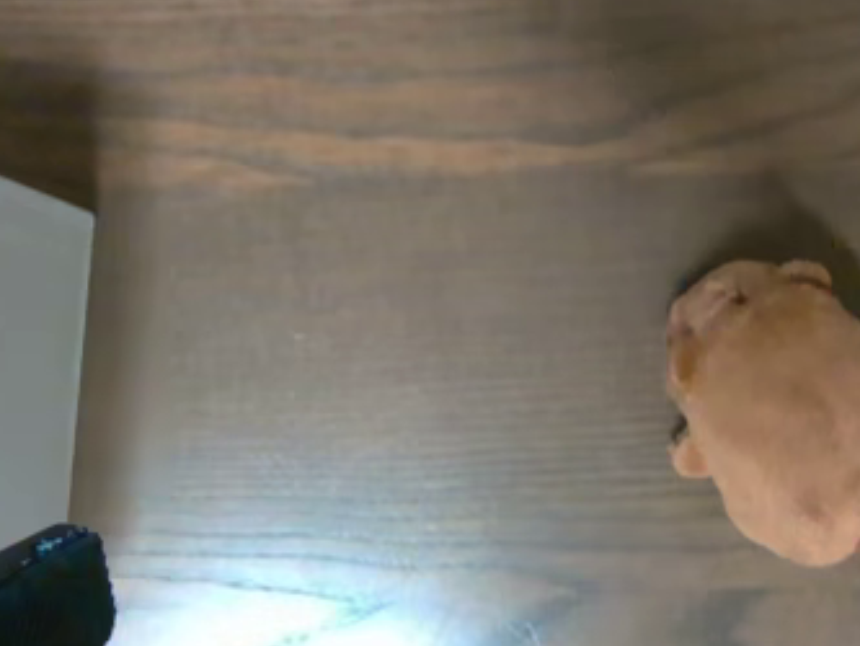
[request] How far do the fingertips need to slide left or right to match up with the brown plush toy near (796, 391)?
[reply] right 10.2 centimetres
[request] How much farther forward along the gripper's axis is the brown plush toy near (796, 391) than the fingertips?
[reply] approx. 17.5 centimetres
